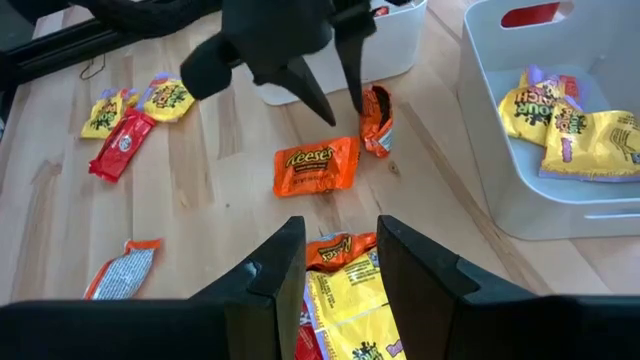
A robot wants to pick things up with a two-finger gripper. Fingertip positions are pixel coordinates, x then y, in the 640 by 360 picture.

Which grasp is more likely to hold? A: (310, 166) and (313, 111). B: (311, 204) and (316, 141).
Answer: B

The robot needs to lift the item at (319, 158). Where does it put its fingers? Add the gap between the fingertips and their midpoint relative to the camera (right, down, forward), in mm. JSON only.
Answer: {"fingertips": [[311, 140], [317, 205]], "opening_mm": 74, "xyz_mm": [-4, -7, 310]}

